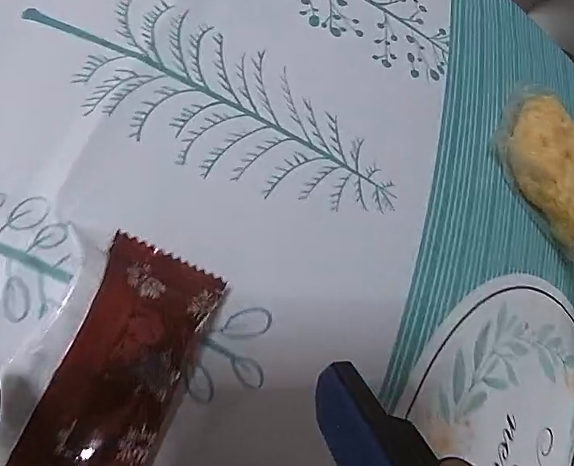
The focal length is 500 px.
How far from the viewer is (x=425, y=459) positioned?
0.085 meters

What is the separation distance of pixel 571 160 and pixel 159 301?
234mm

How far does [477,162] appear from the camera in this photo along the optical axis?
24.4cm

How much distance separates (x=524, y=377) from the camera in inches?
9.08

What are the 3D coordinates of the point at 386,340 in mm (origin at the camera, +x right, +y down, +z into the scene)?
(41, 41, 191)

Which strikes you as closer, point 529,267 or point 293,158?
point 293,158

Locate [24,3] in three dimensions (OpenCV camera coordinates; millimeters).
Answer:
(-94, -89, 154)

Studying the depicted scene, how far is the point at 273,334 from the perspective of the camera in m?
0.169

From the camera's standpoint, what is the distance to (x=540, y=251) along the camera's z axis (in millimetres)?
257

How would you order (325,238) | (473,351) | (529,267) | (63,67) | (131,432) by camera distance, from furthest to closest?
(529,267) > (473,351) > (325,238) > (63,67) > (131,432)

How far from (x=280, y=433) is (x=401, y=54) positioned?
0.604ft

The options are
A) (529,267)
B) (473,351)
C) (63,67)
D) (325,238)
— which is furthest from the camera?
(529,267)

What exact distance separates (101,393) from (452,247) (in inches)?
6.40

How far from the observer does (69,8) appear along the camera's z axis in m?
0.162

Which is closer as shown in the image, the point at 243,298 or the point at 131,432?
the point at 131,432

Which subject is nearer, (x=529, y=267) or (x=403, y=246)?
(x=403, y=246)

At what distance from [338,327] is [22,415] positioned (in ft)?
0.373

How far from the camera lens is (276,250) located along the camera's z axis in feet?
0.580

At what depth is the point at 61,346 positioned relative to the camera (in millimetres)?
136

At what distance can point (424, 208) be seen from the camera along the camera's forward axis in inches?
8.51

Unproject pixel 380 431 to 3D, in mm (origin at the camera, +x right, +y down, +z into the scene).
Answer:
(21, 39, 93)

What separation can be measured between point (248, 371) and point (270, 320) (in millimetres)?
19
